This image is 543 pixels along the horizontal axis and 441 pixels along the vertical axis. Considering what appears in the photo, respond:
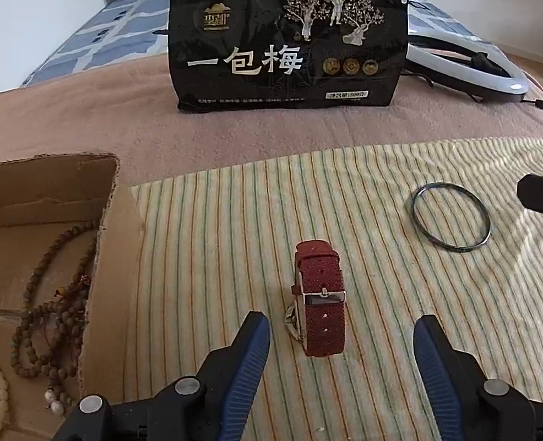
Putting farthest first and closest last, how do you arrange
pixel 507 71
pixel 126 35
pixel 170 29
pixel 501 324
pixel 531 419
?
pixel 126 35, pixel 507 71, pixel 170 29, pixel 501 324, pixel 531 419

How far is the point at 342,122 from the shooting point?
32.4 cm

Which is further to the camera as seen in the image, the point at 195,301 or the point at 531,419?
the point at 195,301

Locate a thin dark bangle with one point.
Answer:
[451, 224]

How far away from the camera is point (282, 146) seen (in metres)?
0.30

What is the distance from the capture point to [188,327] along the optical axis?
0.629 feet

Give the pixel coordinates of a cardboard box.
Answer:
(114, 240)

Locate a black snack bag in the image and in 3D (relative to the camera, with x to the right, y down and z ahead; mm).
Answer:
[289, 39], at (10, -174, 296)

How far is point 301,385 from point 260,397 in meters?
0.02

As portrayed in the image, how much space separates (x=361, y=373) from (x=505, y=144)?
303 millimetres

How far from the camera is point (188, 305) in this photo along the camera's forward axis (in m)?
0.20

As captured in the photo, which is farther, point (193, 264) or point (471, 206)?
point (471, 206)

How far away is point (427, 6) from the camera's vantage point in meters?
0.77

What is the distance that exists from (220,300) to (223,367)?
0.384ft

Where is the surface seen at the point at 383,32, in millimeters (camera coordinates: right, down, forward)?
(103, -190, 289)

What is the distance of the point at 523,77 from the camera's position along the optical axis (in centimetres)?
38.5

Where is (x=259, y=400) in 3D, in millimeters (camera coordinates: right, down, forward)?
(-10, 95, 164)

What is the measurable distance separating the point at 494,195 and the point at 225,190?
9.16 inches

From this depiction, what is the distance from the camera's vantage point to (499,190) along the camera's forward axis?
25.9 centimetres

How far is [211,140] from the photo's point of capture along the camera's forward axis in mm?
305

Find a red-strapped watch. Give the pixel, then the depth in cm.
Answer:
[319, 302], 14.8 cm
